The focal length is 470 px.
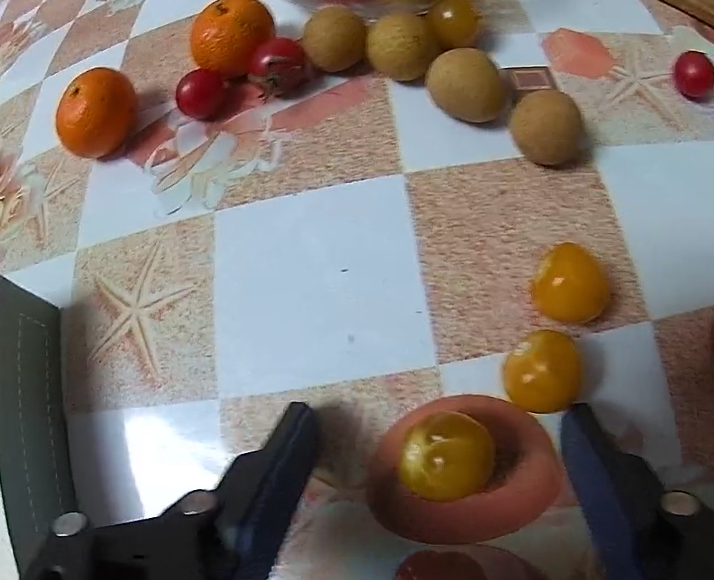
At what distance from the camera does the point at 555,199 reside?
138 millimetres

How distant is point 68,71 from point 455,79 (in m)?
0.225

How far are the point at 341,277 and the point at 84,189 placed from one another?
0.127m

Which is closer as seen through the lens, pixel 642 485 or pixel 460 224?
pixel 642 485

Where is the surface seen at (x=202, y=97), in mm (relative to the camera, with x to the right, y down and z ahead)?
(-62, -73, 163)

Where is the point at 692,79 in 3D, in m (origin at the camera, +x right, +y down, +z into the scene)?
(0.127, -0.085, 0.134)

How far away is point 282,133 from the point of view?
0.164 metres

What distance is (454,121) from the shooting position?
15.4 cm

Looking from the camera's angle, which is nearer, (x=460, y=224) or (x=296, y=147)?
(x=460, y=224)

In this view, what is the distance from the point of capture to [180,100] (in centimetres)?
16.3

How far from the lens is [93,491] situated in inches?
5.18

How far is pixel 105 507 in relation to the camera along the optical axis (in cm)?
12.9

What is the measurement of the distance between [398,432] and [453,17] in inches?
5.70

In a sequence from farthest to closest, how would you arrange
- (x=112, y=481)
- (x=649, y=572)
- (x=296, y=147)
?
(x=296, y=147) → (x=112, y=481) → (x=649, y=572)

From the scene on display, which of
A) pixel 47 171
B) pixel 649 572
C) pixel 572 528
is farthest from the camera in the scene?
pixel 47 171

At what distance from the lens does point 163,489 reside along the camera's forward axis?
0.128 metres

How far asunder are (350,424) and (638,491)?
78 millimetres

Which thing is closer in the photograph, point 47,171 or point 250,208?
point 250,208

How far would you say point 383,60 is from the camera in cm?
15.1

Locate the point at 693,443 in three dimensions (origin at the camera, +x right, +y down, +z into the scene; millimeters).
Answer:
(96, 46, 105)

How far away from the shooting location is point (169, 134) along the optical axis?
176mm

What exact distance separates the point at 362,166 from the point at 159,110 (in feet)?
0.336

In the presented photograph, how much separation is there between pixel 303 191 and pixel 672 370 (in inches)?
5.15
